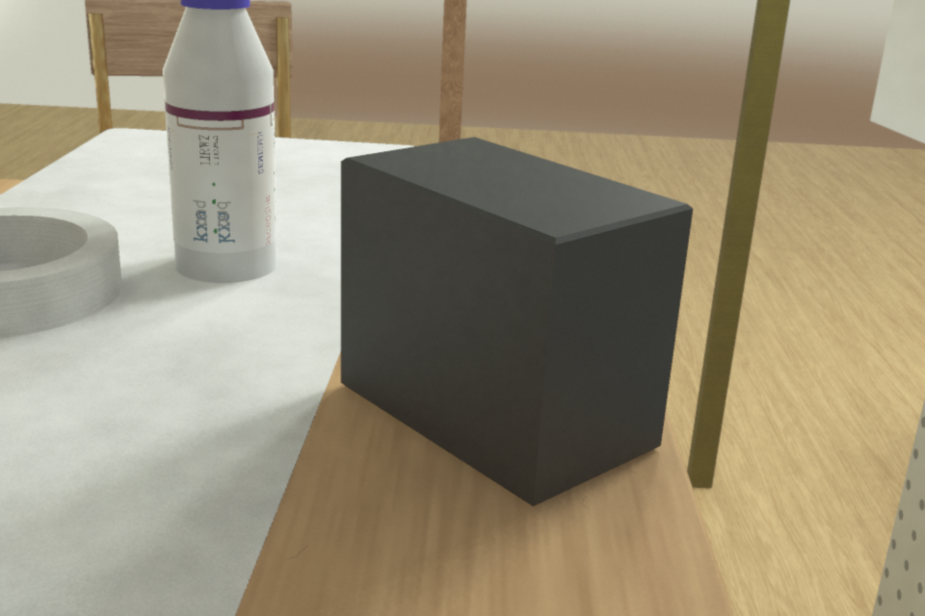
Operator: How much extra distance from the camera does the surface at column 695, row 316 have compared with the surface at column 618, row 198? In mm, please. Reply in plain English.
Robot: by 2615 millimeters
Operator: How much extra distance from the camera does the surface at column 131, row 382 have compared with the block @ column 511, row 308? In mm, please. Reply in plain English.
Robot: by 79 millimeters
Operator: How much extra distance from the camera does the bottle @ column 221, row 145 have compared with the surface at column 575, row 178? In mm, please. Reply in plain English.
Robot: by 111 millimeters
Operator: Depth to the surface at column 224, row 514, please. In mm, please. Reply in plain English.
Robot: Its depth is about 320 millimeters.
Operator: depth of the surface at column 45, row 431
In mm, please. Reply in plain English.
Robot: Its depth is about 361 millimeters.
